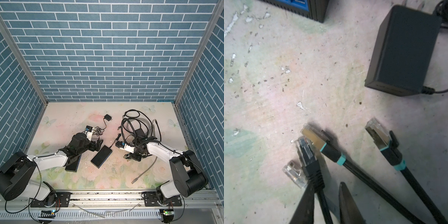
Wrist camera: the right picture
<question>Work out how far the gripper fingertips are from the black plug at pixel [306, 153]. No need to be exact.</question>
<answer>Roughly 0.03 metres</answer>
<question>Compute the x-y correction (end-effector frame, no approach) needed to point the gripper at the power adapter at pixel [402, 50]. No need to be exact.</question>
<answer>0.05 metres to the right / 0.09 metres up</answer>
